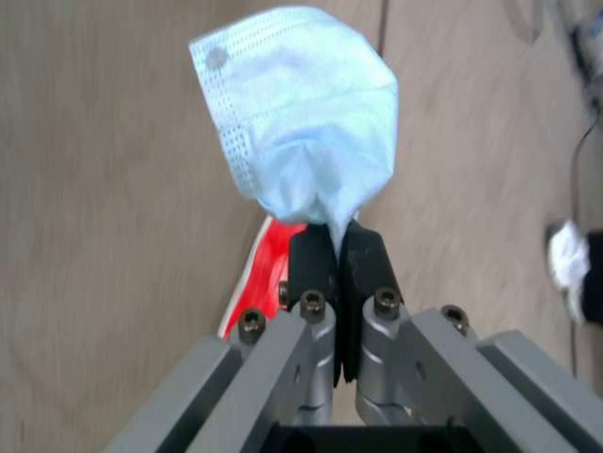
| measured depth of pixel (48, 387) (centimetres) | 26.7 |
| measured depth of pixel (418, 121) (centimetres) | 60.7 |
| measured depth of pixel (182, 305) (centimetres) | 33.3 |
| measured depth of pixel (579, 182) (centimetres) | 109.2 |
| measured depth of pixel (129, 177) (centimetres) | 31.7 |
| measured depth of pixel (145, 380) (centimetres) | 30.7 |
